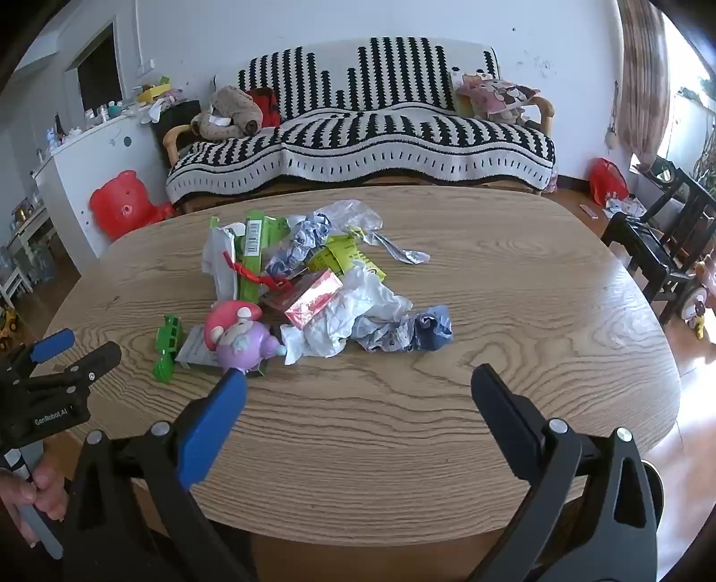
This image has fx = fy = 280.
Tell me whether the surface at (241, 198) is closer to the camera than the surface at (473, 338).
no

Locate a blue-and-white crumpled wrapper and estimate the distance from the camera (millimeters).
(403, 331), 230 millimeters

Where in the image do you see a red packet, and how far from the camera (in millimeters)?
(313, 298), 227 millimeters

